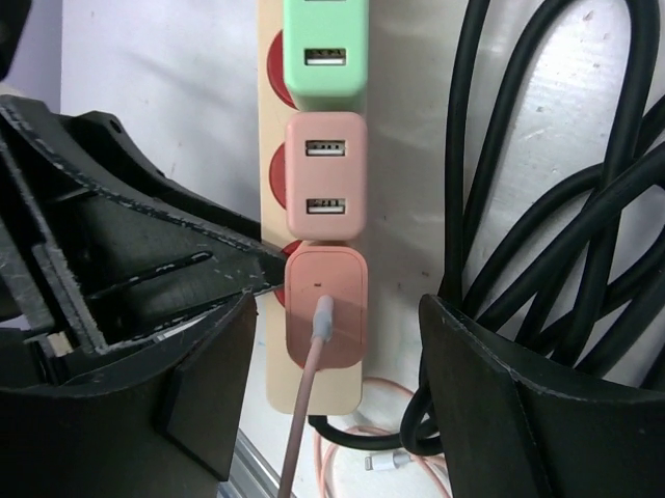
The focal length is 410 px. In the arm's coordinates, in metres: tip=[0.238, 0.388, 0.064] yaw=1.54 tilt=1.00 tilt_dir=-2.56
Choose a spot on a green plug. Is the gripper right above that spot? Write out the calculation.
Green plug: at (326, 36)
Spot straight below the gripper: (337, 304)
Gap right in the picture: about 0.012 m (measured parallel to the ground, though from here the point appears left of the landing spot)
Gap up in the picture: about 0.085 m
Picture right, in the arm's axes = (cos(yaw), sin(yaw)) = (cos(1.54), sin(1.54)) = (0.031, 1.000)
Picture up, in the arm's axes = (-sin(yaw), cos(yaw)) = (-1.000, 0.031)
Move = gap right * picture right + gap up * picture up = 0.012 * (0.031, 1.000) + 0.085 * (-1.000, 0.031) = (-0.085, 0.015) m
New position = tip + move = (0.238, 0.388) + (-0.085, 0.015) = (0.153, 0.403) m
Length of the move = sqrt((-0.085)^2 + 0.015^2) = 0.086 m
Lined up (within 0.02 m)? 0.086 >= 0.02, so no
